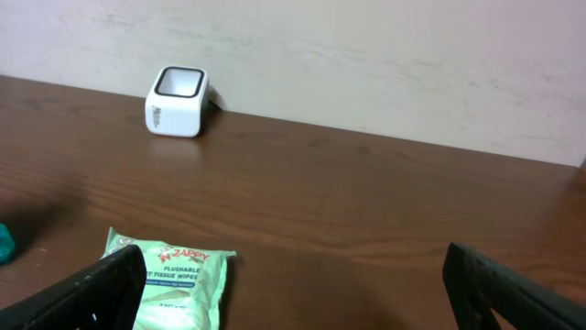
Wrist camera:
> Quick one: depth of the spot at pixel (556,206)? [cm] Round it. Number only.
46
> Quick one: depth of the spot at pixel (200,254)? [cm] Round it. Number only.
25
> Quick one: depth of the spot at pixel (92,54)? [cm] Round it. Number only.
59
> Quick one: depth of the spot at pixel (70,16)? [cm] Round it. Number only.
56
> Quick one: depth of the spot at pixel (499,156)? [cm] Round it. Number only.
60
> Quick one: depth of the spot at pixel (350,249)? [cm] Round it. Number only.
33
